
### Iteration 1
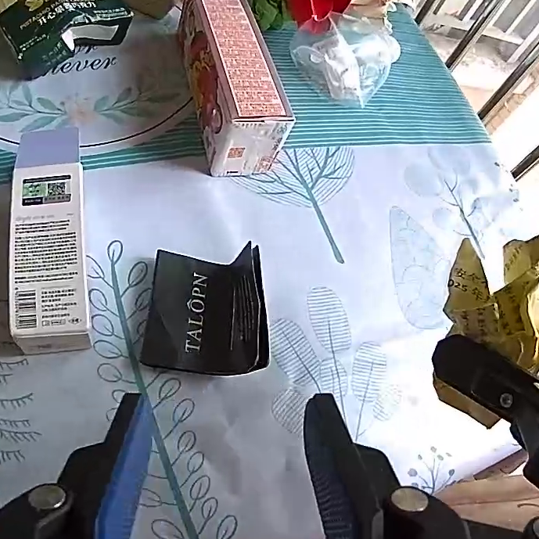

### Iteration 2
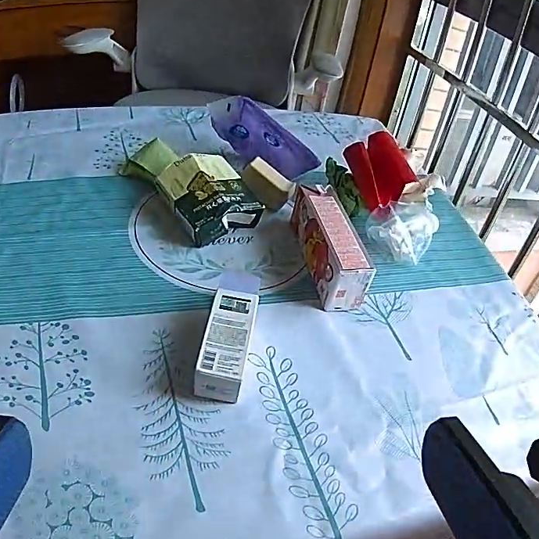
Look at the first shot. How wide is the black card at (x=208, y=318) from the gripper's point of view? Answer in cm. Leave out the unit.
5.7
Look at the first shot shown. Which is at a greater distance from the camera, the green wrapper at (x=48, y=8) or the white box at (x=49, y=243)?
green wrapper
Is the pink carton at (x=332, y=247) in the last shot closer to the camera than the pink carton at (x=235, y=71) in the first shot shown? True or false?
false
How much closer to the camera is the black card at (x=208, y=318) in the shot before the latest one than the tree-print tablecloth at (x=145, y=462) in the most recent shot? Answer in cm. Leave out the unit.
8.1
